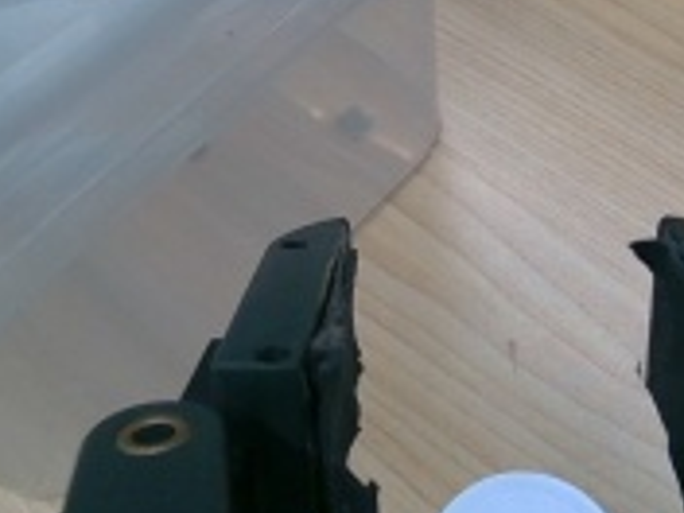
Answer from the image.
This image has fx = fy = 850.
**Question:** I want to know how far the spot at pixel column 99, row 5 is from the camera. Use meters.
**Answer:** 0.148 meters

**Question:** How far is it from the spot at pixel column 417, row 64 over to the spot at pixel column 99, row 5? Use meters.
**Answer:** 0.101 meters

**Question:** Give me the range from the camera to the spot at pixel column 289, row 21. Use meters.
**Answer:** 0.170 meters

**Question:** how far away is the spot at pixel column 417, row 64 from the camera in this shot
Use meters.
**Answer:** 0.227 meters

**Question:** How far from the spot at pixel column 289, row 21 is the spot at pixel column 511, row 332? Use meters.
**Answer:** 0.113 meters

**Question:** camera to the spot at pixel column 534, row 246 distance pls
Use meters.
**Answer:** 0.248 meters

